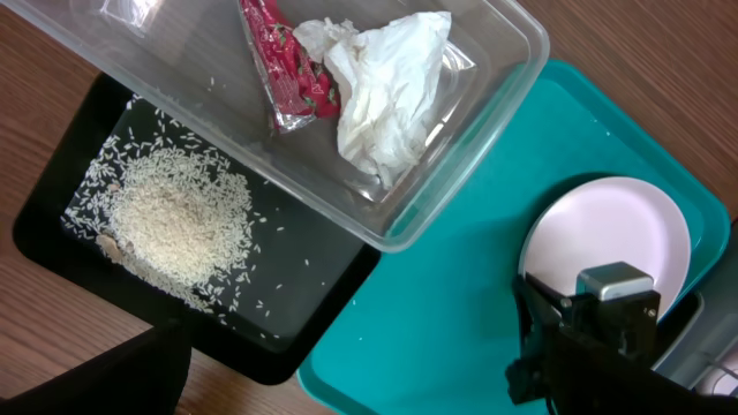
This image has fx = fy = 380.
- What direction, left or right, puts the gripper in line with the black tray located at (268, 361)?
1: right 2: left
- 2
- Given the gripper's current pointing direction, how far ahead of the fingertips is the black tray?
1: 550 mm 2: 337 mm 3: 206 mm
- 3
